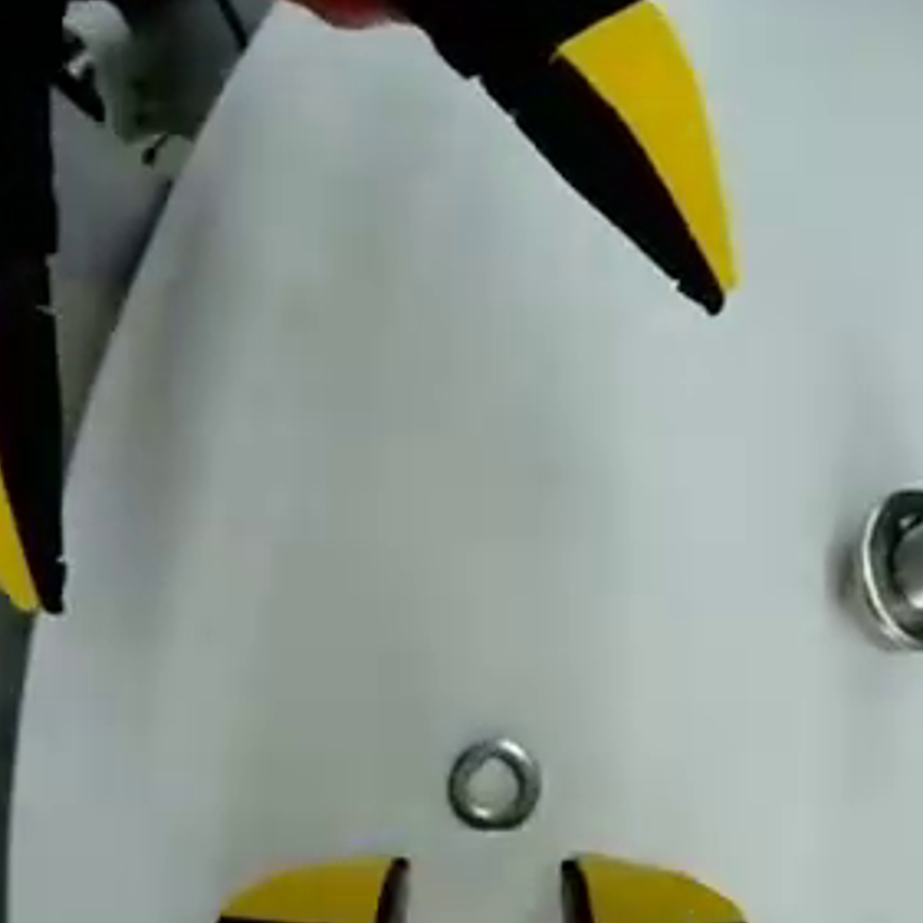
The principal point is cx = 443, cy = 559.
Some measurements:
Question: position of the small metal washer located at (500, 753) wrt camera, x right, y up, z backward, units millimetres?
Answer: [10, -41, -143]

